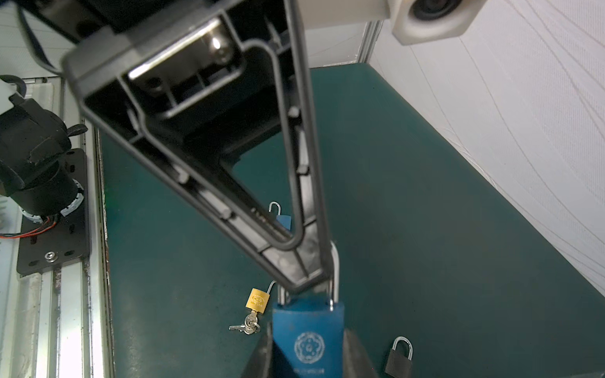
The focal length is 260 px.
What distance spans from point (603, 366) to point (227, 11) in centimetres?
62.3

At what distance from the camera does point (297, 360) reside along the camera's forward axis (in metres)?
0.083

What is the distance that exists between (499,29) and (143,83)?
67.5cm

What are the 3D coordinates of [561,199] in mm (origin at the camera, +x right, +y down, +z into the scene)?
(488, 19, 482)

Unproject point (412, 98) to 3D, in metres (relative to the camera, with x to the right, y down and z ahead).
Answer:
(0.309, -0.236, 0.733)

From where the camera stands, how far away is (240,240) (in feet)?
0.254

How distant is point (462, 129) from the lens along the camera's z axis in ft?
2.056

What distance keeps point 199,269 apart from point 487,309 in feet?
1.424

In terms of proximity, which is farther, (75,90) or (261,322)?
(261,322)

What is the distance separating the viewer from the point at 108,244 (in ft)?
1.206

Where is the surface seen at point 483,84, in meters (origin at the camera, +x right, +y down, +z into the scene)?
(0.391, -0.211, 0.566)

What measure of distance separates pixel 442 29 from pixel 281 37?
75 millimetres

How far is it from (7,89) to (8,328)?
0.239 m

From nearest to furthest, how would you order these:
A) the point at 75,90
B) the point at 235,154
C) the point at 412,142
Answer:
the point at 75,90, the point at 235,154, the point at 412,142

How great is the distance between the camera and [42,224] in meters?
0.355

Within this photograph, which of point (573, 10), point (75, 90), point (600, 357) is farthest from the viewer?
point (573, 10)

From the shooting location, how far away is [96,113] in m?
0.070

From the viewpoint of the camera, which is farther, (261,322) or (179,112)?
(261,322)

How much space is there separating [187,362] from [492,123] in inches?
26.85

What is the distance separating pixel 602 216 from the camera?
17.14 inches

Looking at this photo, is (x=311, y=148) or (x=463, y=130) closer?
(x=311, y=148)

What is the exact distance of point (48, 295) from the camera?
32.0 cm

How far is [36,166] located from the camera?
1.003ft
